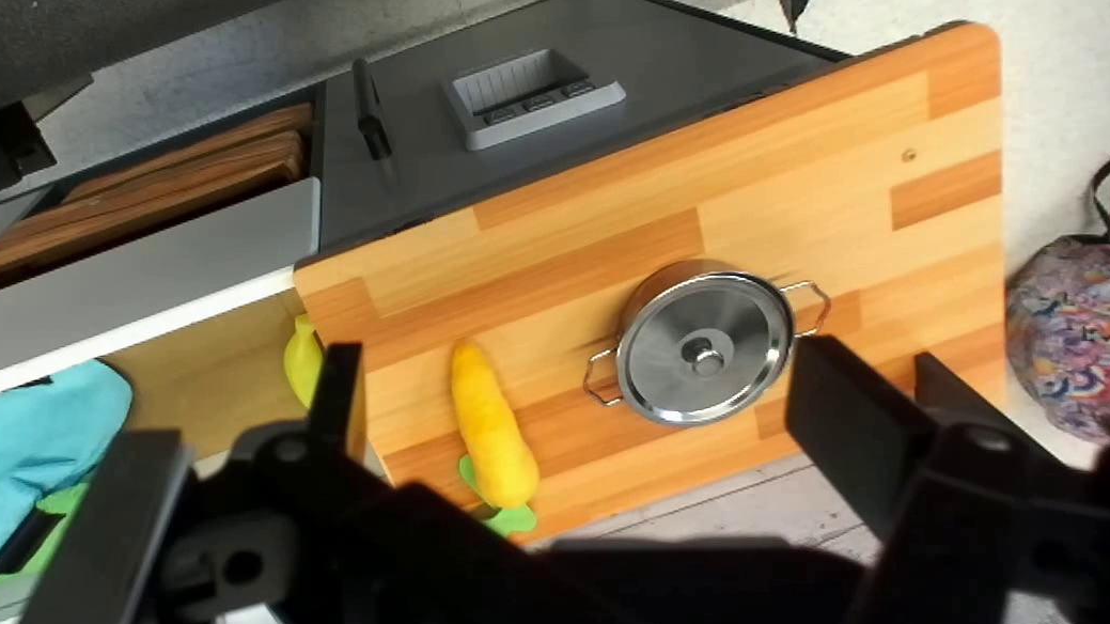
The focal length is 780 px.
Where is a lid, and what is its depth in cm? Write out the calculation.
Position in the image: (710, 331)
Endpoints: (622, 390), (788, 306)
Size in pixels = sqrt((788 - 622)^2 + (390 - 306)^2) = 186 px
Actual size ≈ 10.0 cm
Depth = focal length * actual size / size in pixels = 780 * 10.0 / 186 = 41.9 cm
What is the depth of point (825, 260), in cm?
45.3
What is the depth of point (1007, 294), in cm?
111.7
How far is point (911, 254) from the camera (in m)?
0.46
